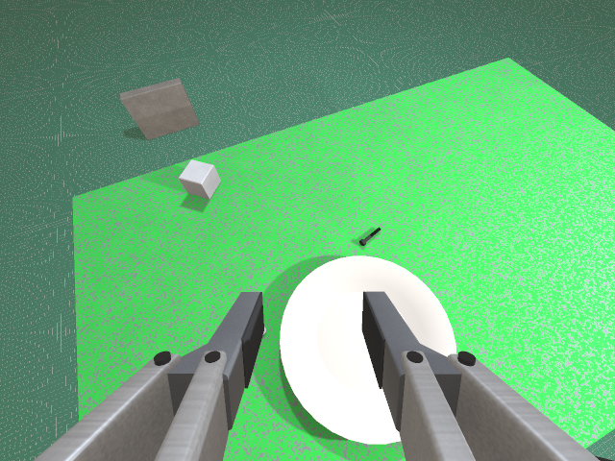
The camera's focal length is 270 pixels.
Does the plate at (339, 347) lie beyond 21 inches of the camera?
No

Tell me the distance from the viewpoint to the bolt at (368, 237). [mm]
It's about 382 millimeters away.

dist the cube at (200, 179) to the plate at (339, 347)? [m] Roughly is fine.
The distance is about 0.30 meters.

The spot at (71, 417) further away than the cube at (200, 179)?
Yes

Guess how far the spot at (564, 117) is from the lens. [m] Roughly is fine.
Approximately 0.50 meters.

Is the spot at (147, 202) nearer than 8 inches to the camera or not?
No

